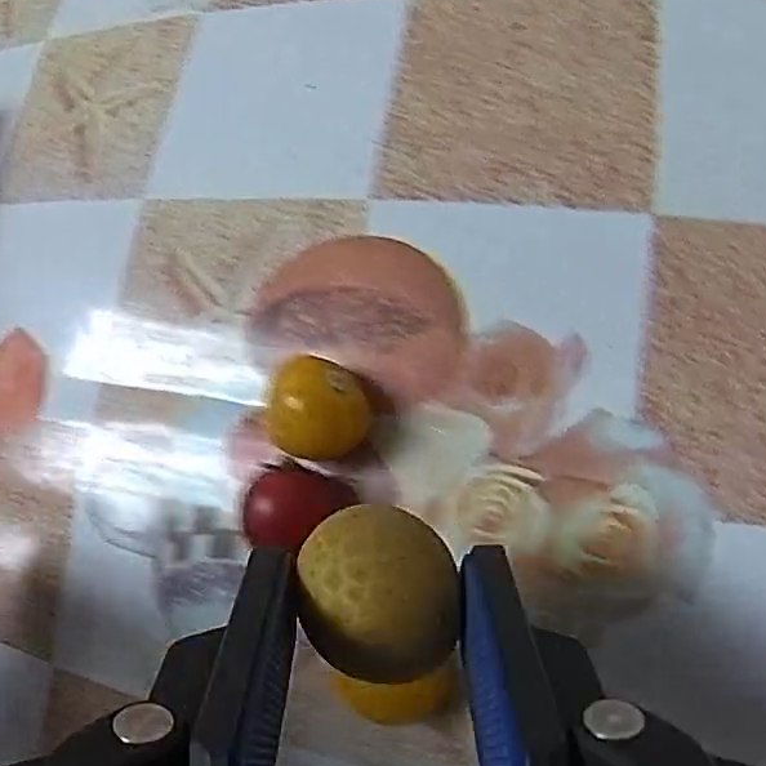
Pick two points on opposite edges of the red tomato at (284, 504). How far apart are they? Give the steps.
Physical size ~ 2.1 cm
Edge pixels: (244, 535), (323, 475)
Size in pixels = sqrt((323 - 244)**2 + (535 - 475)**2) = 99 px
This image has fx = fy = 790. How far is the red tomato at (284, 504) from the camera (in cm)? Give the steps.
Depth = focal length * physical size / size in pixels = 790 * 2.1 / 99 = 16.8 cm
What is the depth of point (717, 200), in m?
0.160
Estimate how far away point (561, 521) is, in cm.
15.7
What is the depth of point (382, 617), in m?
0.110
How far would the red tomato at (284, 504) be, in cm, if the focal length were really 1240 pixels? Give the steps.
Depth = focal length * physical size / size in pixels = 1240 * 2.1 / 99 = 26.3 cm
